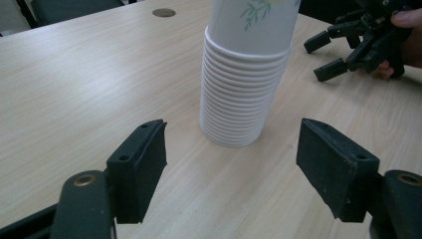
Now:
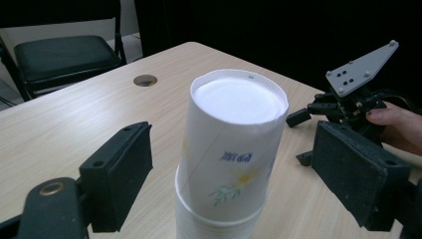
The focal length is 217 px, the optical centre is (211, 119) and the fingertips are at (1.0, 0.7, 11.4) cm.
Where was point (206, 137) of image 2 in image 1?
out of view
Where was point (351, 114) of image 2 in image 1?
[375, 22]
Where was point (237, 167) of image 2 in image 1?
out of view
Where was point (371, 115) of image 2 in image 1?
[397, 15]
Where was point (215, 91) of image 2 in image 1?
out of view
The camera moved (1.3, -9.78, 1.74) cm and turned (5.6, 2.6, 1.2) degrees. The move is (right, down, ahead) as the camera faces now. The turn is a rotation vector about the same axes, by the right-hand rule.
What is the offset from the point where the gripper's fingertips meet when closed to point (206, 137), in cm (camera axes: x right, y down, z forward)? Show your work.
In image 1: out of view, so can't triangulate
Depth ≈ 10.8 cm
Right of the camera = (x − centre x) × depth ÷ focal length = (206 − 211) × 10.8 ÷ 217 = -0.2 cm
Down from the camera = (y − centre y) × depth ÷ focal length = (137 − 119) × 10.8 ÷ 217 = 0.9 cm
From the fingertips = (right, down, depth) − fingertips = (-0.2, 0.9, 10.8) − (1.0, 0.7, 11.4) = (-1.2, 0.2, -0.6) cm
Would closing now pinch that exact spot? yes
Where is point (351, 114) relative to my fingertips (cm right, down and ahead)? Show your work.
In image 1: (375, 22)
Lens distortion: small
Corrected for the turn = (375, 22) rotated by (-5.6, -2.6, -1.2) degrees = (353, 46)
Parallax in y = 46 − 114 = -68 px
Pixels from centre = 46 − 119 = -73 px
Depth = (focal length × move down − pixels from centre × move ahead) ÷ parallax = (217 × (-9.78) − (-73) × 1.74) ÷ (-68) = (-2122.26 − (-127.02)) ÷ (-68) = -1995.24 ÷ (-68) = 29.3 cm
Right of the camera ≈ 19.2 cm
Down from the camera ≈ -0.8 cm
From the fingertips = (right, down, depth) − fingertips = (19.2, -0.8, 29.3) − (1.0, 0.7, 11.4) = (18.2, -1.5, 17.9) cm
Would closing now pinch that exact spot? no
